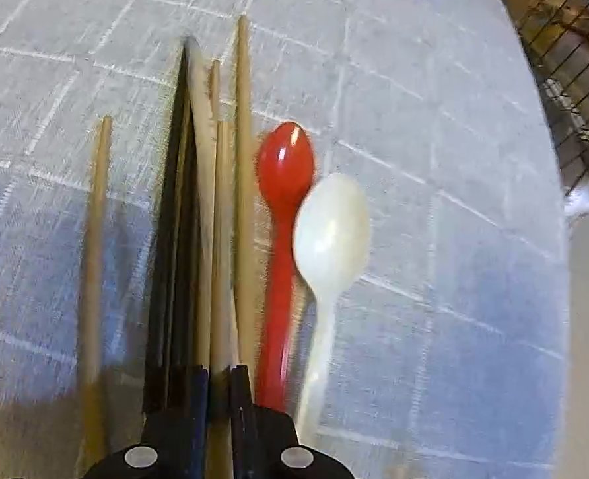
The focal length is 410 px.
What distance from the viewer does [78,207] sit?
0.553ft

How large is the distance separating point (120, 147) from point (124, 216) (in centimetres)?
3.8

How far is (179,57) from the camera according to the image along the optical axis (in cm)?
21.9

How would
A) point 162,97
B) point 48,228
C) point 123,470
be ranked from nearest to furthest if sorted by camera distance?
1. point 123,470
2. point 48,228
3. point 162,97

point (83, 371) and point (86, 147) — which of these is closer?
point (83, 371)

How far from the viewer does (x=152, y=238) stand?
0.18 m

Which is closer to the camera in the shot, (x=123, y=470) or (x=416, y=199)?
(x=123, y=470)

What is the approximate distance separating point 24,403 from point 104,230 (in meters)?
0.09

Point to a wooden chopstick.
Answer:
(220,257)

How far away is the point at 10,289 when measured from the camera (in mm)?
143

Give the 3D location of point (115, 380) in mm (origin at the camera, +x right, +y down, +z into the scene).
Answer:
(-71, 56, 144)

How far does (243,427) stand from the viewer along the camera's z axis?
0.09 meters

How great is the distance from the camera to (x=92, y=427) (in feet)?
0.42

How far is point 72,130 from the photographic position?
0.18 metres

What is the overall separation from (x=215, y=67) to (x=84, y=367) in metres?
0.18

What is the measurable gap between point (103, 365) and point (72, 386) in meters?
0.02

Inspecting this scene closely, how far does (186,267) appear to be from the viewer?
0.15m

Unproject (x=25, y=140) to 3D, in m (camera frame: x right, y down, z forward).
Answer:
(-0.134, -0.055, 0.170)
